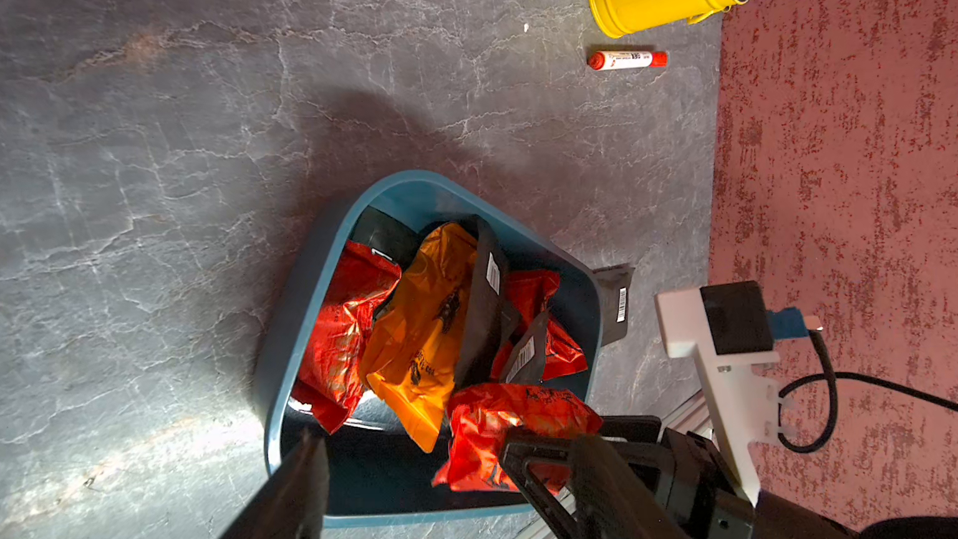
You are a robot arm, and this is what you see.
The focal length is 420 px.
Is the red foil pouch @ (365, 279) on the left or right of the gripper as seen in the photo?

Looks like left.

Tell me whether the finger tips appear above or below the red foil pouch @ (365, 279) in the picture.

The finger tips appear below the red foil pouch @ (365, 279) in the picture.

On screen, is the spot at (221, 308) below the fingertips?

No.

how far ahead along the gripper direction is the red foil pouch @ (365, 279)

0.121 m forward.

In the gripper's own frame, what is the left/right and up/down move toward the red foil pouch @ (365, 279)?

Move the gripper 0.044 m left and 0.037 m down.

